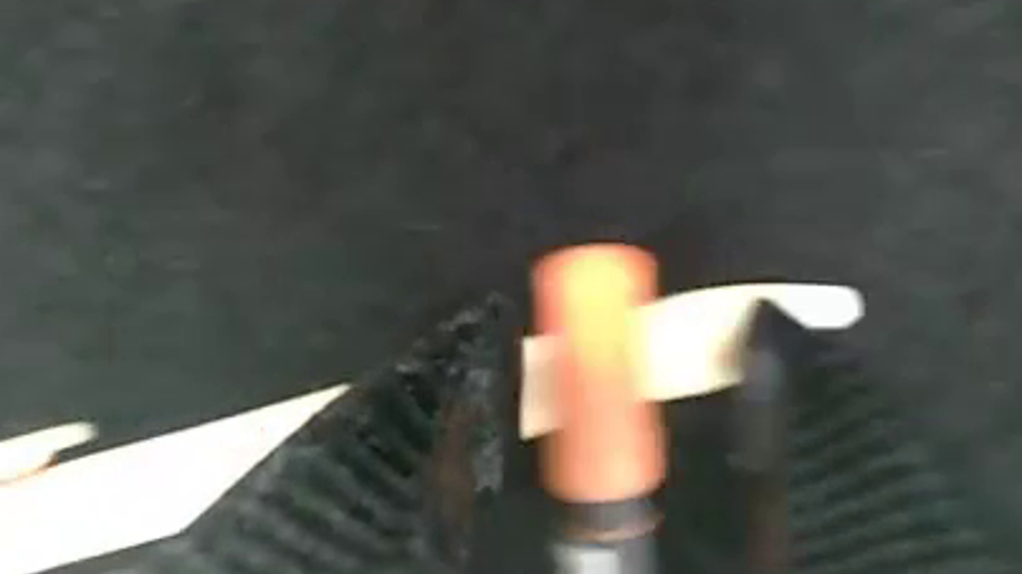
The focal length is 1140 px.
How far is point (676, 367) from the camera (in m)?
0.132
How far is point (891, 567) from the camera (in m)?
0.094
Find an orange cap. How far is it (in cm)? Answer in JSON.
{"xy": [605, 446], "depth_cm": 12.4}
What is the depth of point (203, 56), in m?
0.120
